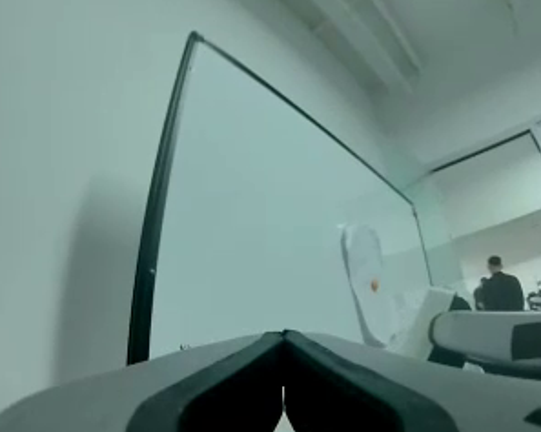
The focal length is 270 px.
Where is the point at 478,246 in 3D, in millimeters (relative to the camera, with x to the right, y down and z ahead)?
(1865, 304, 2130)

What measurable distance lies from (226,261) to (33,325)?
1.307 ft

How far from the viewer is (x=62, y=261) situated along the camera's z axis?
1.543 ft

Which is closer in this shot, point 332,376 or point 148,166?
point 332,376

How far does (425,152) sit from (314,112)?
1297 millimetres

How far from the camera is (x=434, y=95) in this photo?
2232mm

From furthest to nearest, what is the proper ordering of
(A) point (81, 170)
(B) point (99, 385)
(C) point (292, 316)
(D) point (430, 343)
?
(A) point (81, 170) → (C) point (292, 316) → (D) point (430, 343) → (B) point (99, 385)

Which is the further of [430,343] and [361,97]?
[361,97]

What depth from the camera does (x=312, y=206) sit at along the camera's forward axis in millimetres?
573

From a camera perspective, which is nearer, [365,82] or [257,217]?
[257,217]

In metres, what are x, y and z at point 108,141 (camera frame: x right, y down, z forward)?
(-0.404, -0.182, 0.609)

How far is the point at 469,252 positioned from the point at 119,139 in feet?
8.983

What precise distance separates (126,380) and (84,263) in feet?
1.808

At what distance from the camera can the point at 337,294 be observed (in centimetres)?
54.4

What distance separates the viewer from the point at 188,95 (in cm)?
41.0

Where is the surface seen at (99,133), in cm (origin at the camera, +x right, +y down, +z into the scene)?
(-42.4, -19.8, 59.4)

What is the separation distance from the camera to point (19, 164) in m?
0.442

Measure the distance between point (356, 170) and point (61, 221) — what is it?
790 millimetres

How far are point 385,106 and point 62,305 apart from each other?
2968 millimetres

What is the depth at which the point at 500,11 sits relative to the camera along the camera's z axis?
176.6cm

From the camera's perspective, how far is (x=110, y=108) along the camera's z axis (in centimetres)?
63.0

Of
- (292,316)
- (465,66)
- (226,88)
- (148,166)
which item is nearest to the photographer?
(292,316)

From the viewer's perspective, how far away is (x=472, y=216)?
2.036m
